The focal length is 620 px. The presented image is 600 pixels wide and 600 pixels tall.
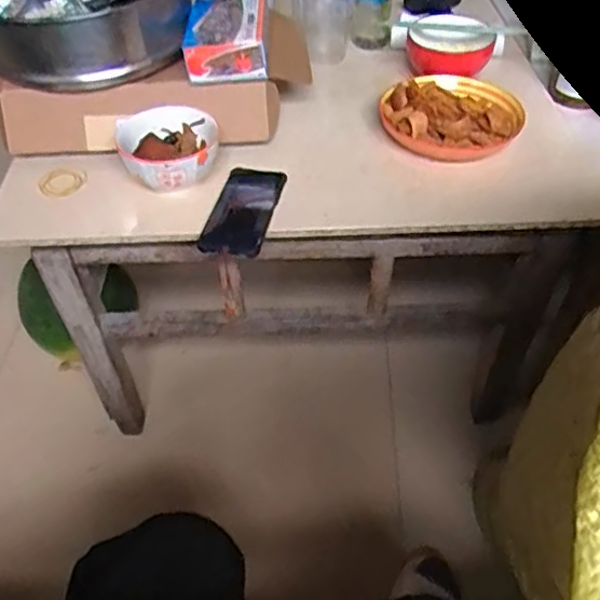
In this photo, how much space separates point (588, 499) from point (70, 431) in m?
1.155

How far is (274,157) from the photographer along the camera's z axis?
0.882 m

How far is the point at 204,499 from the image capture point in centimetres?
110.6

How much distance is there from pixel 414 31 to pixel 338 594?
3.011ft

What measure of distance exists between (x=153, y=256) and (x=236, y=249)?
15.1cm

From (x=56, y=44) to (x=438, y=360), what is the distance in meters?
0.942

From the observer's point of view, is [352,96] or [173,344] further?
[173,344]

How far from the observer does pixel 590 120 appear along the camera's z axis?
3.332 feet

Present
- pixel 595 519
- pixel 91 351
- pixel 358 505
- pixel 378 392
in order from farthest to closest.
pixel 378 392
pixel 358 505
pixel 91 351
pixel 595 519

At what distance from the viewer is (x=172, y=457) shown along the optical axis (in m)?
1.152

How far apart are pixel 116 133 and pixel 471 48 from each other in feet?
1.920

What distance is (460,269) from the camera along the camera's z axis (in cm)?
130.2

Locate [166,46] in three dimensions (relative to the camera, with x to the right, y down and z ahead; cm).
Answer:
(-18.7, -35.5, 87.6)

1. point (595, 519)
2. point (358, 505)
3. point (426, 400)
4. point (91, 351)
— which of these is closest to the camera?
point (595, 519)

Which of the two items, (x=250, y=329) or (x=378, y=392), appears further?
(x=378, y=392)

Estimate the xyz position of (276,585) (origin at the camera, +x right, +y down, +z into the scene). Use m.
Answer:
(-0.038, 0.463, 1.011)

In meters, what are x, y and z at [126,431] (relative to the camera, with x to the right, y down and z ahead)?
(-0.328, 0.248, 1.180)

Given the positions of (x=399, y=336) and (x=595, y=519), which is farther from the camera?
(x=399, y=336)

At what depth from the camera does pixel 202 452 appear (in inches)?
45.53

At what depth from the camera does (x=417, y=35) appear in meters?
1.016

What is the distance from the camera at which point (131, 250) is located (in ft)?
2.690

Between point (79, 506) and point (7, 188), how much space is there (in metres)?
0.585

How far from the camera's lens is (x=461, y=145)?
86.4 cm
